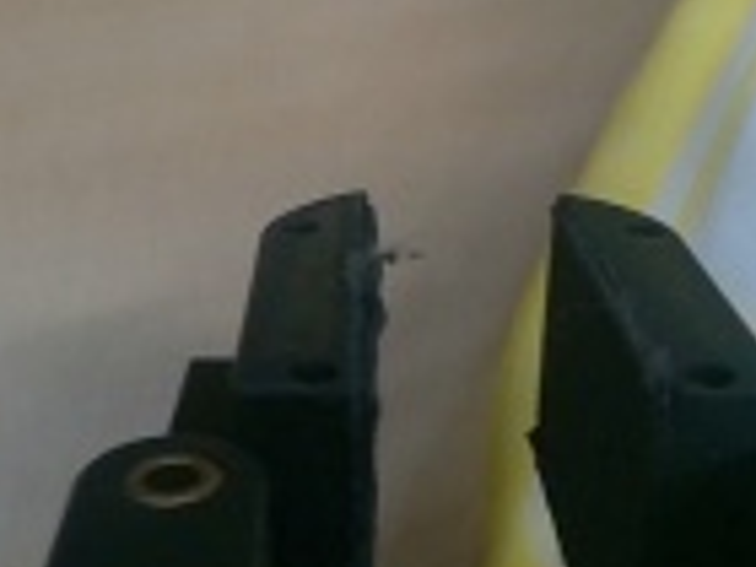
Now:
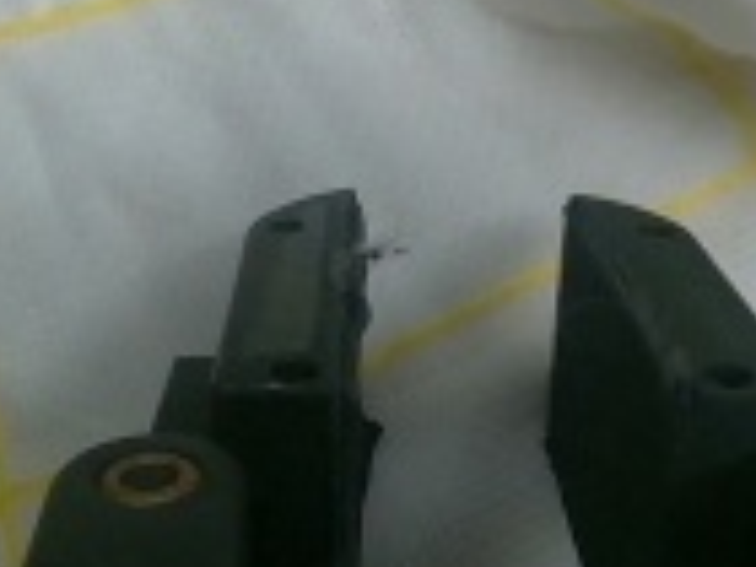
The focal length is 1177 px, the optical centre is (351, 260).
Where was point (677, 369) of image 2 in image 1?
on the gripper
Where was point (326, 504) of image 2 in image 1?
on the gripper
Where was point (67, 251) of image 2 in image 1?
out of view
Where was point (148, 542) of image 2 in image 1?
on the gripper
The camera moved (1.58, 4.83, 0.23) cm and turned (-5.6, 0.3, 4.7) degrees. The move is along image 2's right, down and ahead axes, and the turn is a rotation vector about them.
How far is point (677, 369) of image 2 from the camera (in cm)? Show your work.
In image 1: it moves with the camera, so can't triangulate
Depth by eye ≈ 7.4 cm
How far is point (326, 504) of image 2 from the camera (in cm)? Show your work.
In image 1: it moves with the camera, so can't triangulate
Depth by eye ≈ 7.5 cm
